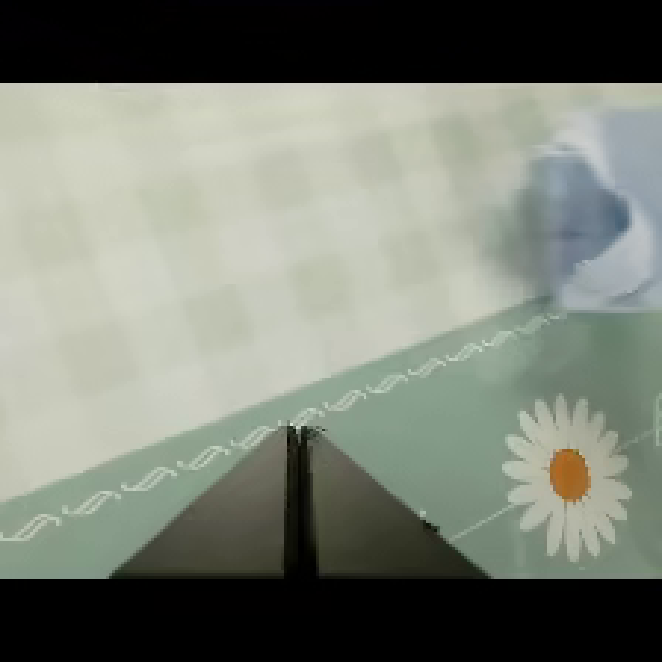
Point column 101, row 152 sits 42.7 centimetres from the camera.
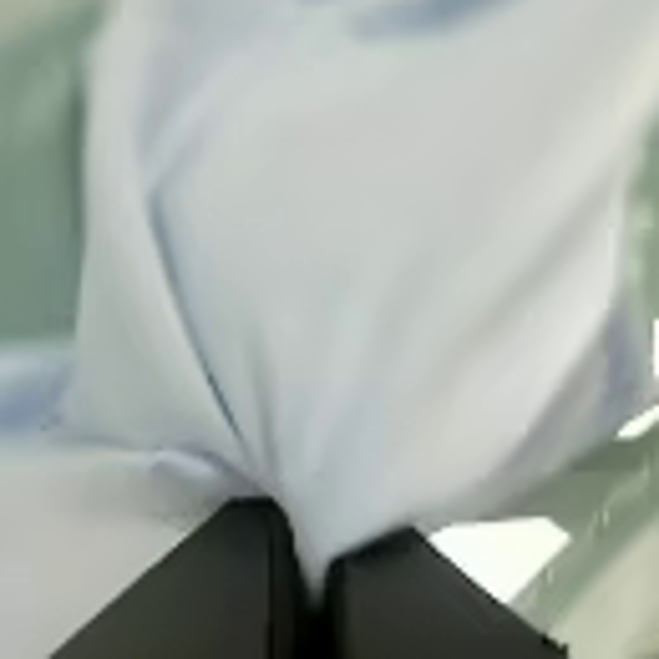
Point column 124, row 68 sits 35.8 centimetres from the camera.
